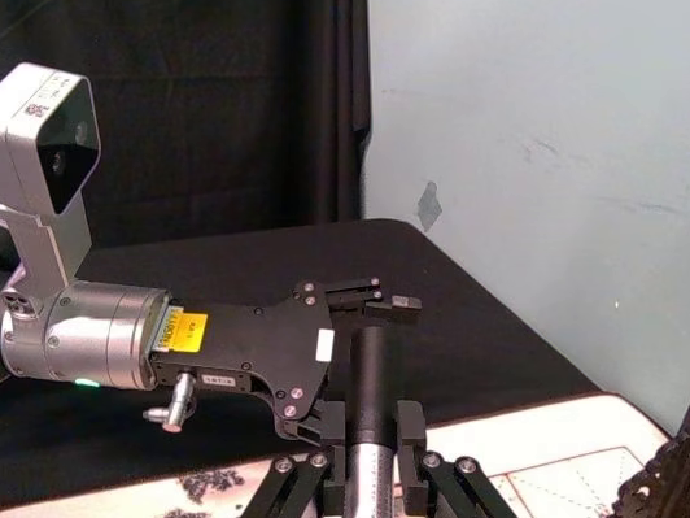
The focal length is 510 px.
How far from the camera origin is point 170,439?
39.1 cm

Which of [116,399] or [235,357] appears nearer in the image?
[235,357]

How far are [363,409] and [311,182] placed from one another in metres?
0.78

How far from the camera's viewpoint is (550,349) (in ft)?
1.61

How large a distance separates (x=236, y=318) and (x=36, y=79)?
0.15m

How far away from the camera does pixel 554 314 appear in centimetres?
49.7

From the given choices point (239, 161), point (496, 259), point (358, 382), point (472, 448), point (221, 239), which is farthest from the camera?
point (239, 161)

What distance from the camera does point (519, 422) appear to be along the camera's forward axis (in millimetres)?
403

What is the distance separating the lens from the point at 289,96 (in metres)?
0.88

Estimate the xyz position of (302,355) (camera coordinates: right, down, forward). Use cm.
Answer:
(-2.2, 5.1, 27.4)

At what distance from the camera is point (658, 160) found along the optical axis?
1.216ft

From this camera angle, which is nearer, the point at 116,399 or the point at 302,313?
the point at 302,313

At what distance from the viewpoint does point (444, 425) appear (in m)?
0.40

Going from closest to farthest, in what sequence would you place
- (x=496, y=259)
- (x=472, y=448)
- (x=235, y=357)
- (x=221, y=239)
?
(x=235, y=357) < (x=472, y=448) < (x=496, y=259) < (x=221, y=239)

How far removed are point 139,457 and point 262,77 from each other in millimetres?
646

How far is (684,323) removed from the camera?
14.50 inches

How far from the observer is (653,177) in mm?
376

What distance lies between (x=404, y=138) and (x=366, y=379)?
2.092ft

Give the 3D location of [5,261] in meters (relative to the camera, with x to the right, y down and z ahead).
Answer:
(-0.191, 0.001, 0.287)

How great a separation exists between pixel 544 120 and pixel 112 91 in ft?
2.02

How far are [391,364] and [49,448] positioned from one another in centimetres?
33.3

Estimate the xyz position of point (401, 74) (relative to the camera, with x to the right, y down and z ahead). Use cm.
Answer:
(8.2, -26.7, 73.5)

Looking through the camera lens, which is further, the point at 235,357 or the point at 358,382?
the point at 235,357
